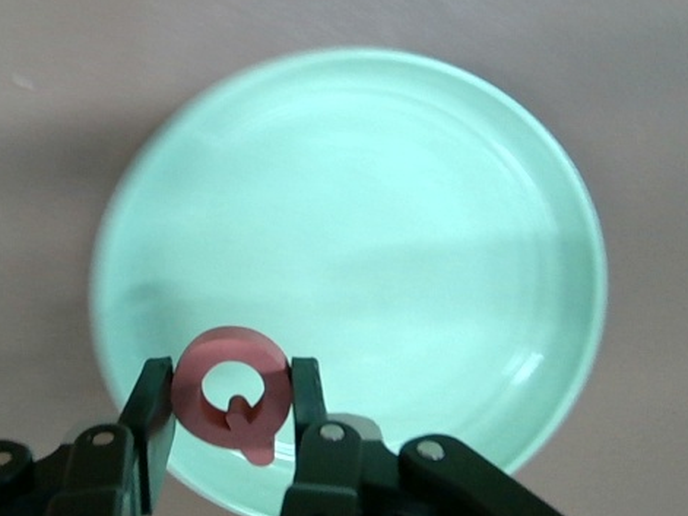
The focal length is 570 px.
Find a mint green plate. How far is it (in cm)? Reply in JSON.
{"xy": [360, 205], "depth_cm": 23.4}
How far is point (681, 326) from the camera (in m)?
0.249
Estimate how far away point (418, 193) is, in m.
0.233
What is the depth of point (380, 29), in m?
0.224
